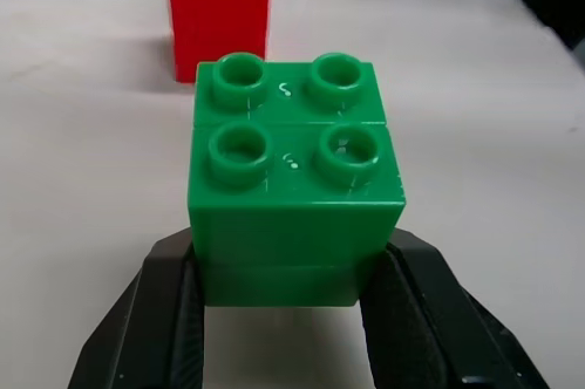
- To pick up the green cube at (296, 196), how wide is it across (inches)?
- About 1.3 in.
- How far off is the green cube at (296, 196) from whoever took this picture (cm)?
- It's roughly 7.2 cm from the lens.
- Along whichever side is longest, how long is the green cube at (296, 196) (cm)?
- Estimated 4.8 cm.
